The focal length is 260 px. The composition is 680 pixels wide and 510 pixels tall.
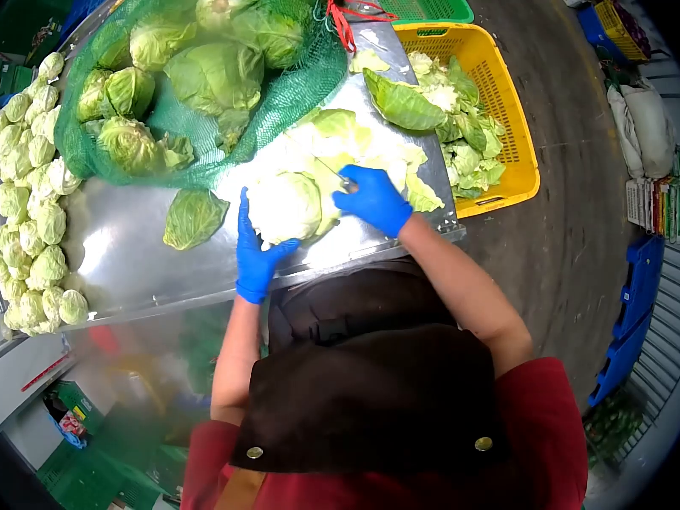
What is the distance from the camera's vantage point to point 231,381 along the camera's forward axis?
13.04 inches

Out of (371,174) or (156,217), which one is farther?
(156,217)

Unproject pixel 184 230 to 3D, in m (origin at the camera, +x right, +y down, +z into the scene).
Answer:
(-0.297, -0.046, 0.439)

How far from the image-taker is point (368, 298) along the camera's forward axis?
36.4 cm

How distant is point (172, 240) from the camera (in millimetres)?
450

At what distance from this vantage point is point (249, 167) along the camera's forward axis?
469 millimetres

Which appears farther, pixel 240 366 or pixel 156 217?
pixel 156 217

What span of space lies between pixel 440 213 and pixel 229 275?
0.447m

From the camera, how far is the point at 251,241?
375 mm

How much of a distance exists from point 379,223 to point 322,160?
0.176 metres

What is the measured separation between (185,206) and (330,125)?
1.024 feet

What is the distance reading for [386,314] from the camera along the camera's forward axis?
342mm

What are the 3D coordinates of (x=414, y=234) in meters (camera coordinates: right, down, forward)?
(0.104, -0.028, 0.355)

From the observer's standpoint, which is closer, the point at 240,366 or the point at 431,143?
the point at 240,366

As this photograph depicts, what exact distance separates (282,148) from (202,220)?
0.206 m

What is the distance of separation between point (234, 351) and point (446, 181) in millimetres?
479

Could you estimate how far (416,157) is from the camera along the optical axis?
1.456ft

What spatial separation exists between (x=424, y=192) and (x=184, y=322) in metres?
1.385

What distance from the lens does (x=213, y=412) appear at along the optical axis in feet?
1.040

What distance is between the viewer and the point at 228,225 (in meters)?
0.492

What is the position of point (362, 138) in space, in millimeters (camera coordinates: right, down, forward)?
(43, -211, 443)
